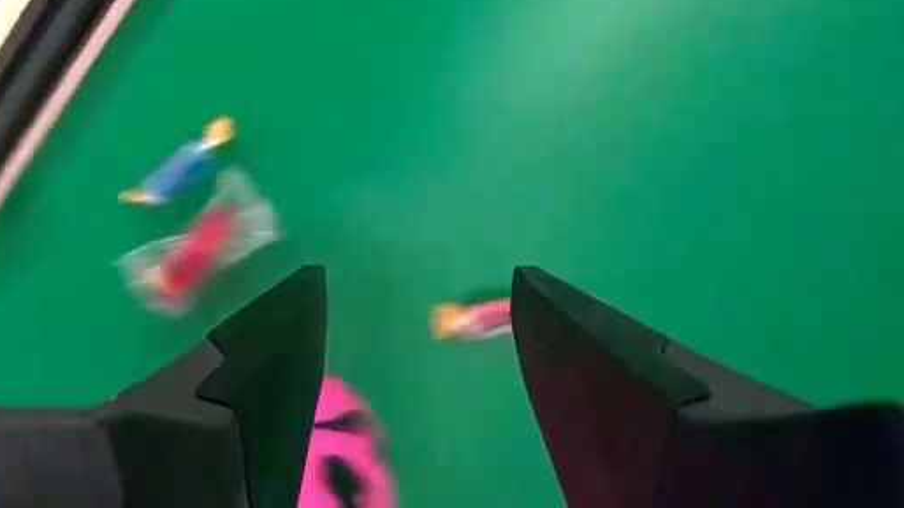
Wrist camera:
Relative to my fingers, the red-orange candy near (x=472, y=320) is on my right.
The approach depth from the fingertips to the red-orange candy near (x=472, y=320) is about 131 millimeters.
